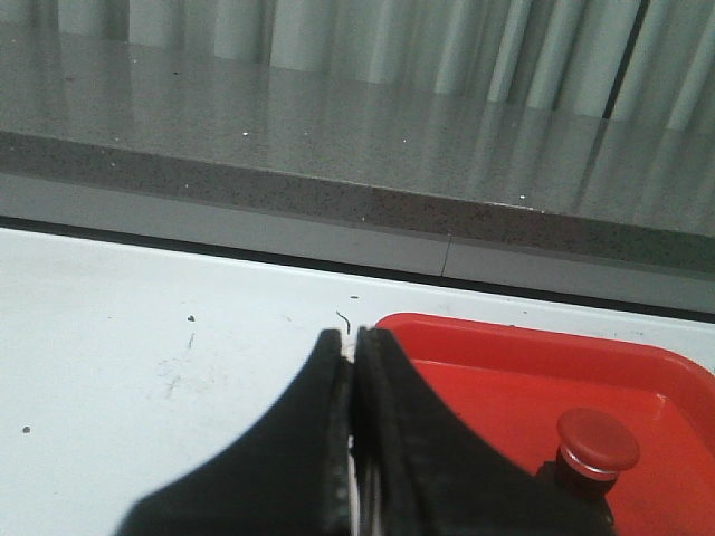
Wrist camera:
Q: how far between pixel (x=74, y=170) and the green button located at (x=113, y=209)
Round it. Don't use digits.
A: No green button in this image.
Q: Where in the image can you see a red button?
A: (x=596, y=444)
